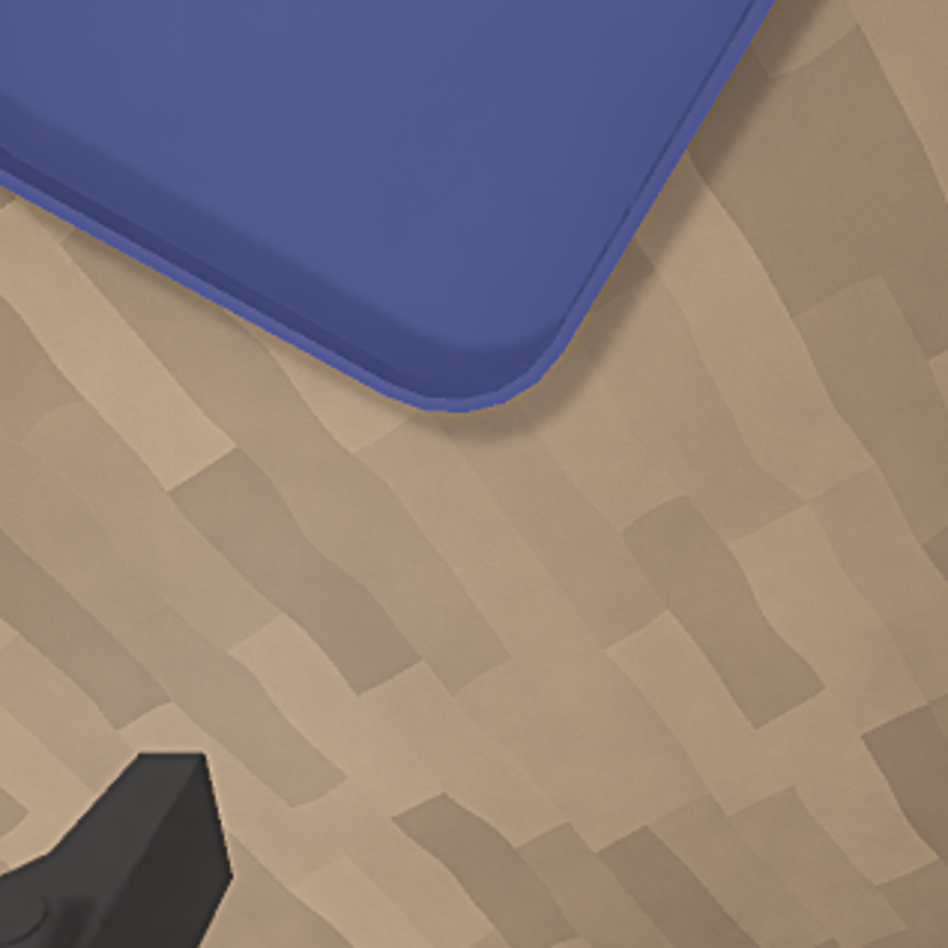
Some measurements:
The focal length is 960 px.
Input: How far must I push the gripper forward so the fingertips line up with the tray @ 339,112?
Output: 0.180 m or so.
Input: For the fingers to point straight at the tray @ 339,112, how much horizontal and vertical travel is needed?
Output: Jog 0.072 m to the left and 0.065 m up.
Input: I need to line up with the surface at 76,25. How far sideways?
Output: 0.134 m to the left, approximately.
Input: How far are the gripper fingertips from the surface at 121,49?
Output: About 0.231 m.
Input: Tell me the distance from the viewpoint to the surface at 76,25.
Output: Maybe 0.234 m.
